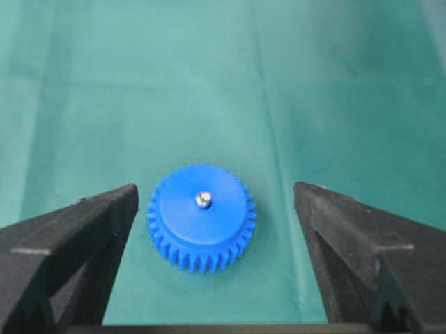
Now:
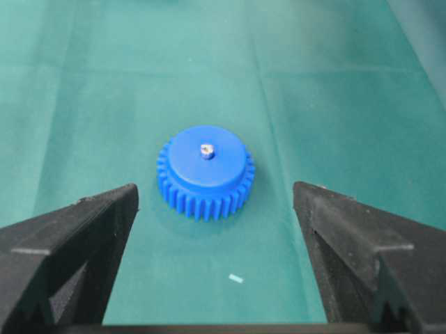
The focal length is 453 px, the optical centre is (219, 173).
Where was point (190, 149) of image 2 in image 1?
[185, 197]
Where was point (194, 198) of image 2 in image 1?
[188, 254]
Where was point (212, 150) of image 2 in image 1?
[209, 199]
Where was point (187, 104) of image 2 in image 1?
[182, 125]
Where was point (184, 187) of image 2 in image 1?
[177, 242]
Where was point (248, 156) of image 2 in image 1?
[249, 200]
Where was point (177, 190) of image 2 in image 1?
[169, 244]
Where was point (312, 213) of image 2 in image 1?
on the gripper
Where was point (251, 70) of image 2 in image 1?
[255, 82]
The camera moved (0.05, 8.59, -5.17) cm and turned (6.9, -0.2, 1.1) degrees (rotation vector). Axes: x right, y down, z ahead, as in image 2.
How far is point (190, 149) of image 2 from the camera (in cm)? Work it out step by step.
Match in image 1: (185, 197)
Lens distortion: small
With the camera's turn undone = (185, 197) rotated by (-6.9, 0.2, -1.1) degrees = (187, 253)
Parallax in y = 253 - 149 = 104 px
Pixels from centre = 253 - 173 = 80 px
Depth = (focal length * move down - pixels from centre * move ahead) / parallax = (453 * 8.59 - 80 * (-5.17)) / 104 = (3891.27 - (-413.6)) / 104 = 4304.87 / 104 = 41.4 cm
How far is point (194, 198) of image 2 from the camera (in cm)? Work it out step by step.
Match in image 1: (188, 254)
Lens distortion: small
With the camera's turn undone = (188, 254) rotated by (-6.9, 0.2, -1.1) degrees = (191, 312)
Parallax in y = 312 - 198 = 114 px
Pixels from centre = 312 - 173 = 139 px
Depth = (focal length * move down - pixels from centre * move ahead) / parallax = (453 * 8.59 - 139 * (-5.17)) / 114 = (3891.27 - (-718.63)) / 114 = 4609.9 / 114 = 40.4 cm
